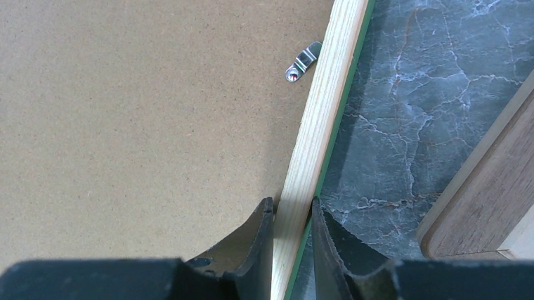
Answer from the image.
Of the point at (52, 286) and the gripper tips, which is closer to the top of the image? The gripper tips
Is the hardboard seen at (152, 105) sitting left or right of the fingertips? Left
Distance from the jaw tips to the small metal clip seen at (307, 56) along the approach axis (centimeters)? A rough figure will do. Around 5 cm
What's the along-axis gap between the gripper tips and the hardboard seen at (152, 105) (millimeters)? Around 56 mm
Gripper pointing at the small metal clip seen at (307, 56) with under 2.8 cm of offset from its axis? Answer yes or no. No
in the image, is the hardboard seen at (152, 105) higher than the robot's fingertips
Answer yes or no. Yes
